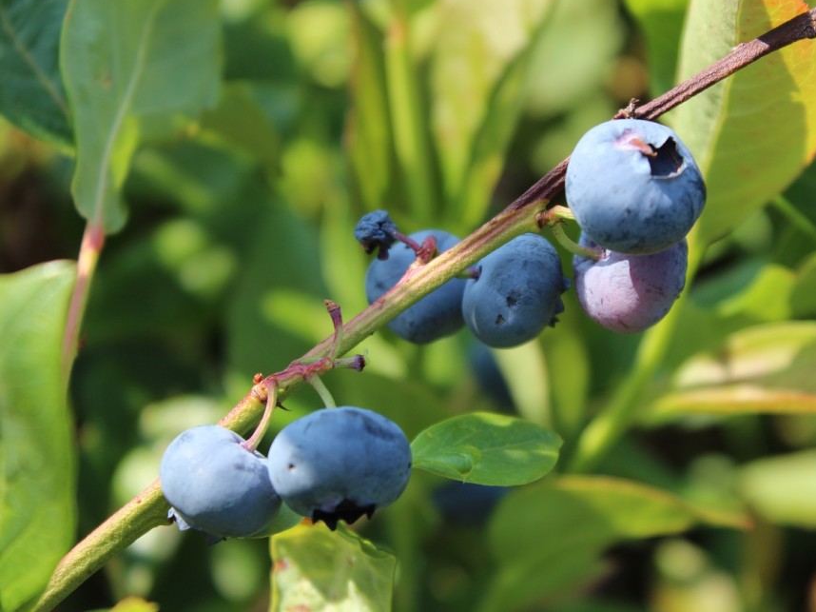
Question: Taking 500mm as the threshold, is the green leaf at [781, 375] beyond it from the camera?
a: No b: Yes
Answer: a: No

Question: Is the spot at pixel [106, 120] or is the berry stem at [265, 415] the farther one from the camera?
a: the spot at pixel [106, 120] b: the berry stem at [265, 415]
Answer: a: the spot at pixel [106, 120]

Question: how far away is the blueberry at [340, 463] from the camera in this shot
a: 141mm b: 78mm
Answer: a: 141mm

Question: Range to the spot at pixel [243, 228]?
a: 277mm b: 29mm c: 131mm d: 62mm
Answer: a: 277mm

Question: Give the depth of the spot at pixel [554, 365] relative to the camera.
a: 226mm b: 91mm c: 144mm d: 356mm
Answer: a: 226mm

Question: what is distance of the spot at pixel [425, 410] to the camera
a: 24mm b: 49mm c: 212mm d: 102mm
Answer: c: 212mm

